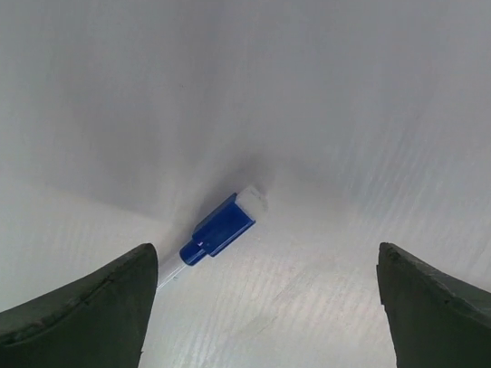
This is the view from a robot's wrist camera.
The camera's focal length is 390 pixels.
**Question:** In the photo, does the blue cap at (x=225, y=224) appear to the left of the hand? (yes/no)
**Answer:** Yes.

**Question:** What is the remaining forward travel for the fingers to reach the blue cap at (x=225, y=224)?
**Answer:** 0.5 in.

